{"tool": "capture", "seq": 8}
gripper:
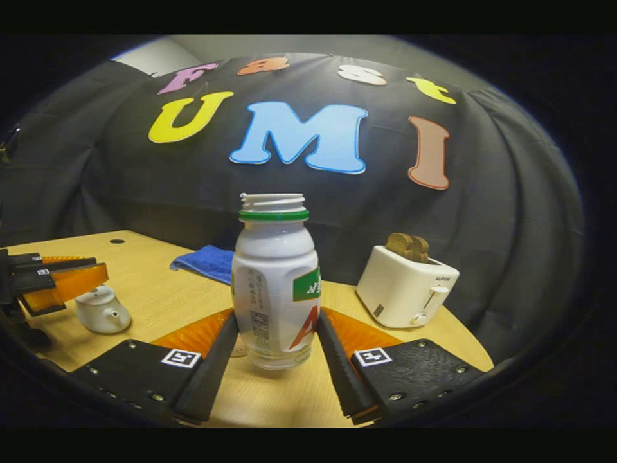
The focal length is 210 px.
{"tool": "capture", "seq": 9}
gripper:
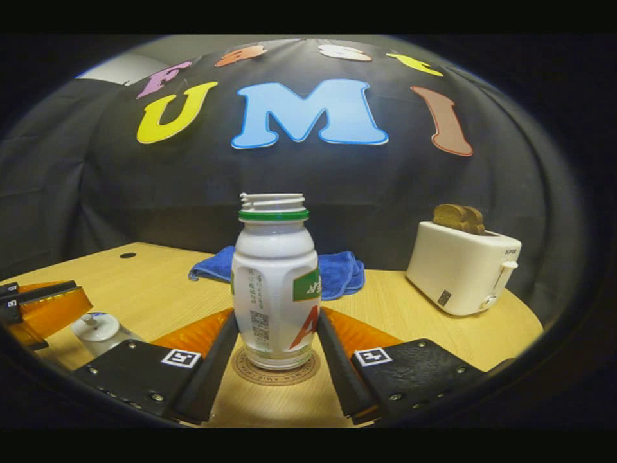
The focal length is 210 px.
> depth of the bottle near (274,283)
Around 103 millimetres.
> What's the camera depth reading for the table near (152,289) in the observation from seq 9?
298 millimetres, roughly.
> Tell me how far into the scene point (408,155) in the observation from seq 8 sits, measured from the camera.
488 millimetres or so.
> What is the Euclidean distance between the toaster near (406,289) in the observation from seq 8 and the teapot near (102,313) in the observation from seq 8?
I get 406 millimetres.
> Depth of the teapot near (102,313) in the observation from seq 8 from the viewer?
Approximately 121 millimetres.
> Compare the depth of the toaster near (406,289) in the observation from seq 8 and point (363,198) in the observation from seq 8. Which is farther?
Point (363,198) in the observation from seq 8 is farther.
